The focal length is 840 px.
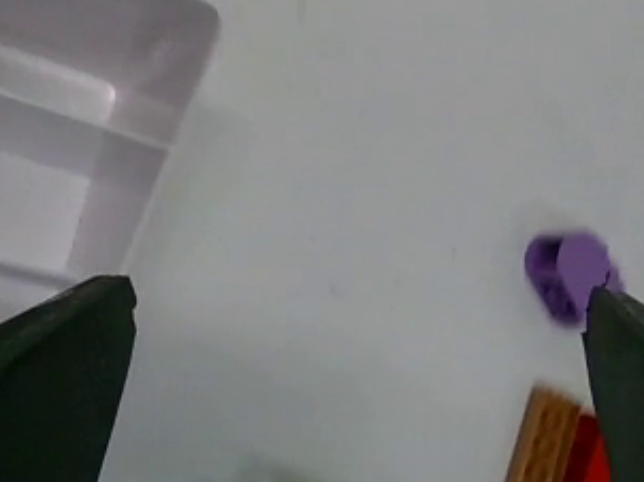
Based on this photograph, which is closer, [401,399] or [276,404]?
[276,404]

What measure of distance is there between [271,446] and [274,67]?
0.192 m

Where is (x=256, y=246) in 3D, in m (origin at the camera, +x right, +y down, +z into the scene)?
(-0.032, 0.002, 0.426)

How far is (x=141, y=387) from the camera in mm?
399

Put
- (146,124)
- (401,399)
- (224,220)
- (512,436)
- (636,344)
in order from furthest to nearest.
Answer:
(512,436)
(401,399)
(224,220)
(146,124)
(636,344)

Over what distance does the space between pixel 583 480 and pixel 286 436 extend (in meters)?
0.176

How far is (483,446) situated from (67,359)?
0.390 metres

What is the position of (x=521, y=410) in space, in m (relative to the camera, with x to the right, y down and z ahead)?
(0.119, 0.100, 0.492)

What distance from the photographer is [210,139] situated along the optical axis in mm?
417

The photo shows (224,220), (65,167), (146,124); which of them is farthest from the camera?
(224,220)

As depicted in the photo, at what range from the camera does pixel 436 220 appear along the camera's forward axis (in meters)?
0.472

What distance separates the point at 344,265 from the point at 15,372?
0.342 meters

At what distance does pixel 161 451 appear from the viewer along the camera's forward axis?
15.84 inches

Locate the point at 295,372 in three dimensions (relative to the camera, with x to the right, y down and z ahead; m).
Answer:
(-0.013, 0.067, 0.432)

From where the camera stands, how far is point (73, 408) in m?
0.128

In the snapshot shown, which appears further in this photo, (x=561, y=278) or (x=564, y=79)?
(x=564, y=79)

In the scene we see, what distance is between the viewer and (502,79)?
496 mm

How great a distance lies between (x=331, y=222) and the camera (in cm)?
44.4

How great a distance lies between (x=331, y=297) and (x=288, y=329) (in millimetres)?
29

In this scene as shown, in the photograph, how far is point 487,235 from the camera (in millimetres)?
487

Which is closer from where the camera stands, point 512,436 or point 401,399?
point 401,399

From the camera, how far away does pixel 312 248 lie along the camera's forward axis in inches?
17.28

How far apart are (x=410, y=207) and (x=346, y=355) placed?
89 mm
